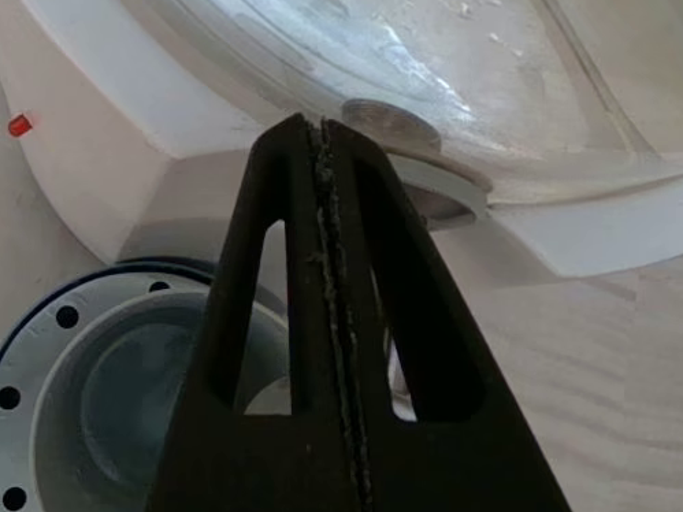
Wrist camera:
- How far away does the spot at pixel (524, 210) sit from the point where this was shot?
- 15.3 centimeters.
- How far does the spot at pixel (4, 381) lie from the point of view of this shot?
- 30.3 centimeters.
- How far is it from the spot at pixel (233, 128) over to the spot at pixel (524, 210)?
- 5.2 centimeters.
